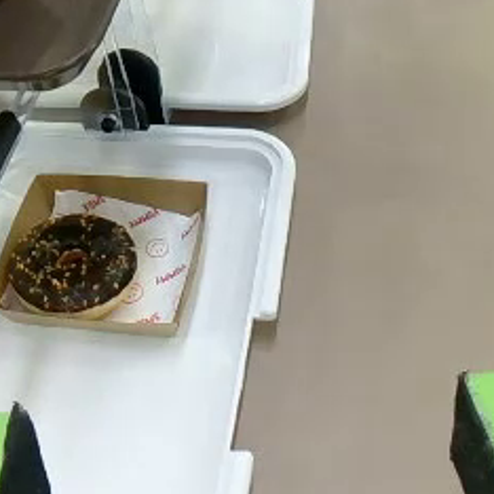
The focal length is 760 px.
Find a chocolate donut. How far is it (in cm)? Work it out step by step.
Location: (74, 269)
Endpoints: (9, 267), (136, 267)
Size in pixels = 136 - 9 = 127 px
Physical size ≈ 9.2 cm
Depth = focal length * physical size / size in pixels = 760 * 9.2 / 127 = 55.1 cm
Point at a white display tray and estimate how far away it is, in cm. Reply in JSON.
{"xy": [229, 36], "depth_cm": 74.8}
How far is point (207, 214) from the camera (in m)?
0.591
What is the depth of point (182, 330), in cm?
52.0
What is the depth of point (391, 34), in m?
0.744
